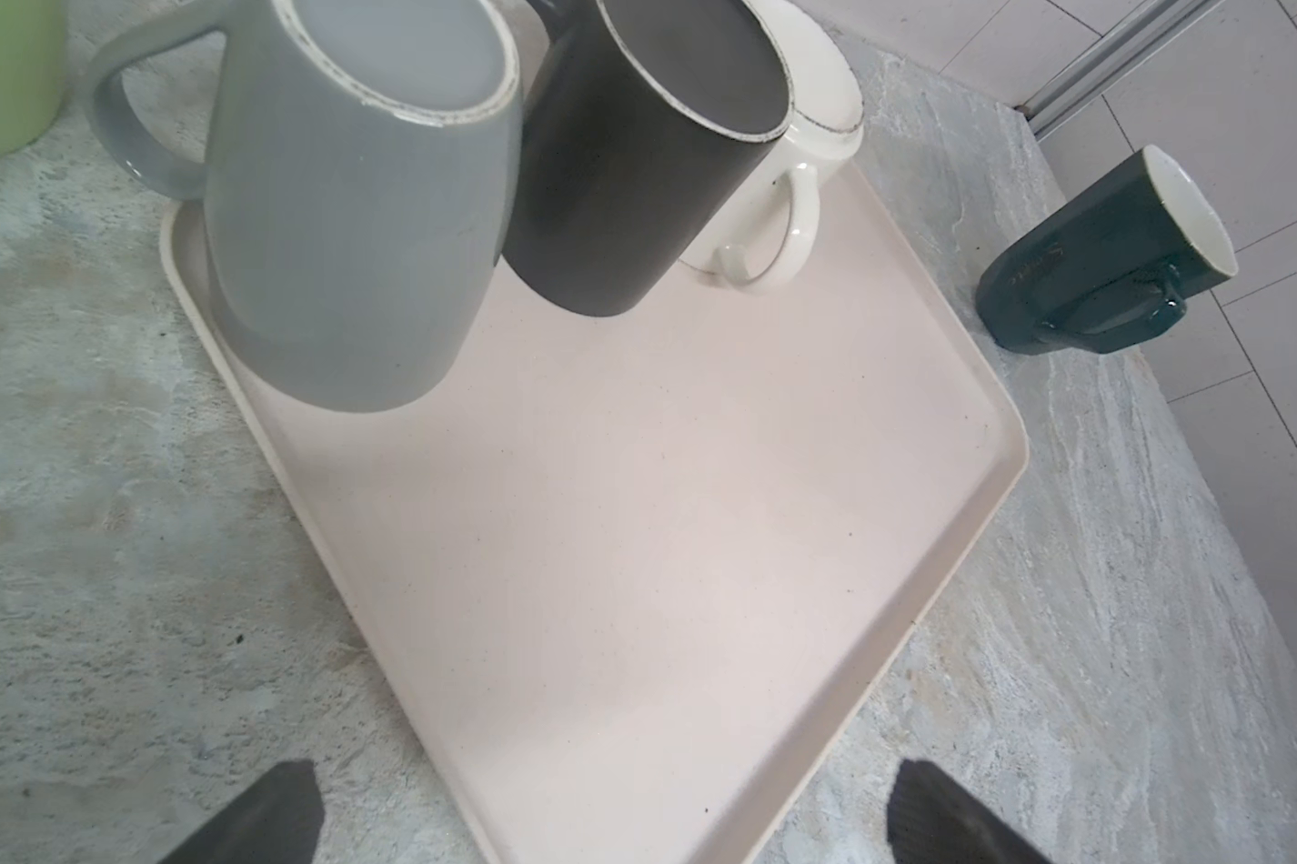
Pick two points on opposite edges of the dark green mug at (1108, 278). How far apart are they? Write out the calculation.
Actual span: about 9.3 cm
Edge pixels: (1057, 211), (1152, 337)
Span in the image = sqrt((1152 - 1057)^2 + (337 - 211)^2) = 158 px
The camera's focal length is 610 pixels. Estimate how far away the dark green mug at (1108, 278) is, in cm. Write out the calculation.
Depth = focal length * actual span / span in the image = 610 * 9.3 / 158 = 35.9 cm
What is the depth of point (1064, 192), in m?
0.66
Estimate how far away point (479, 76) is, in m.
0.14
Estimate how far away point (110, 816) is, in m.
0.14
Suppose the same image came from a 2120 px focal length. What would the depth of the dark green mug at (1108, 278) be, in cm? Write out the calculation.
Depth = focal length * actual span / span in the image = 2120 * 9.3 / 158 = 124.8 cm
